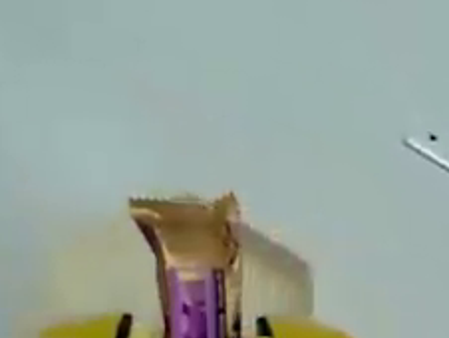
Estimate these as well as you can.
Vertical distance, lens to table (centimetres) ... 31.2
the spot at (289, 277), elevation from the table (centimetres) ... 1.8
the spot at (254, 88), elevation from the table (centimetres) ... 0.0
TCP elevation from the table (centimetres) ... 17.8
